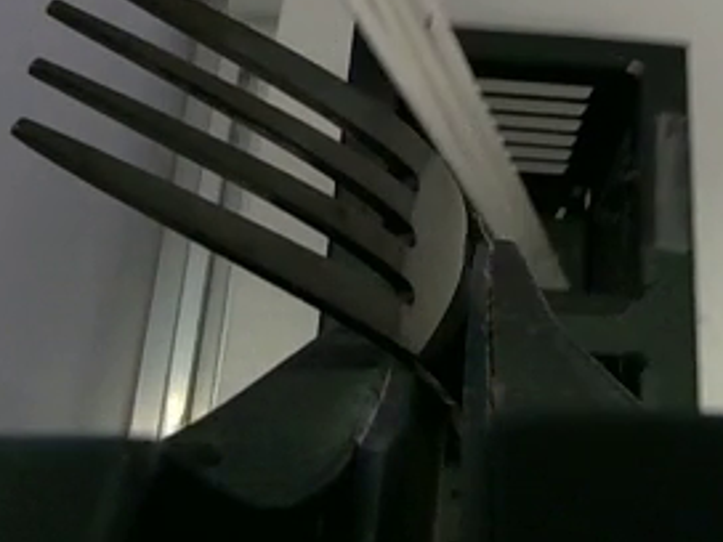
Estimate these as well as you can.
Query: Which one is less deep in the scene, the spot at pixel [575, 155] or the spot at pixel [487, 336]?
Result: The spot at pixel [487, 336]
Query: I'd like the distance from the camera to the black container located at [572, 158]. Use cm.
Result: 36.7 cm
Query: The spot at pixel [253, 466] or the spot at pixel [437, 30], which one's closer?
Result: The spot at pixel [253, 466]
Query: Would the spot at pixel [514, 49] be more than 20 cm from the camera in this shot? Write 1 for yes and 0 for no.
Result: 1
Query: The spot at pixel [575, 155] to the black container located at [572, 158], how far, in cm?
Result: 0.2 cm
Query: Less than 50 cm from the camera: is that where the spot at pixel [402, 86] is? Write 1 for yes and 0 for no.
Result: 1
Query: Could you work out the distance between the spot at pixel [402, 86] and the spot at pixel [487, 336], in cm?
Result: 21.7 cm
Query: distance from camera to the spot at pixel [559, 81], in cm?
Result: 32.5 cm
